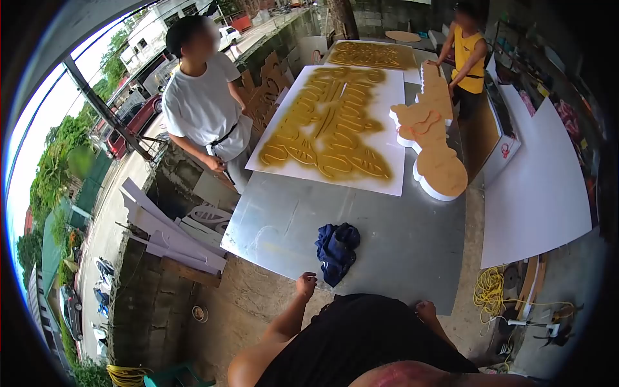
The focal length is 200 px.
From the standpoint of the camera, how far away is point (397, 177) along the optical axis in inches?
37.94

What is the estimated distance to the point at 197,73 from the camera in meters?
0.694

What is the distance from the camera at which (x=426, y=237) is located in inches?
31.08

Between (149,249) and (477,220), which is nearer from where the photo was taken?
(149,249)

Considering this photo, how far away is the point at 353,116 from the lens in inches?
47.47

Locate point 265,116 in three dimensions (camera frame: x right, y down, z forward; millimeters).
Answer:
(-506, -851, 2097)

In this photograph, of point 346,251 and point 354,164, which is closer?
point 346,251

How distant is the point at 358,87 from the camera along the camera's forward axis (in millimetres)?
1339

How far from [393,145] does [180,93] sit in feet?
3.746

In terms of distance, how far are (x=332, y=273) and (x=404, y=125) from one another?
901 mm

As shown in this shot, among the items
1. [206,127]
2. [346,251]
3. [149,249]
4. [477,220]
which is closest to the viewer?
[346,251]

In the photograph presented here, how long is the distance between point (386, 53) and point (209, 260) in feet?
8.813

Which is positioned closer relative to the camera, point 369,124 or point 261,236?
point 261,236

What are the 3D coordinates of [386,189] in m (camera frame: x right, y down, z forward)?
(0.382, -0.012, 0.946)

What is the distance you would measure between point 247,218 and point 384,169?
0.779 m

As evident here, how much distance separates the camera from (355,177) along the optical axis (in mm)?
1011

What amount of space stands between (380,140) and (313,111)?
51.4 cm

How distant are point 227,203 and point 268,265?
108.6 cm

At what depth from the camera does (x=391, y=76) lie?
54.00 inches

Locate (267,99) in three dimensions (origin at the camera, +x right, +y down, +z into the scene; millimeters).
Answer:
(-504, -1070, 2076)

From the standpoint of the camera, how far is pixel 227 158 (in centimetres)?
110.7

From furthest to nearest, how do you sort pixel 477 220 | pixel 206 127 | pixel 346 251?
1. pixel 477 220
2. pixel 206 127
3. pixel 346 251

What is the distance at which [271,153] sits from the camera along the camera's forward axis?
1.193 metres
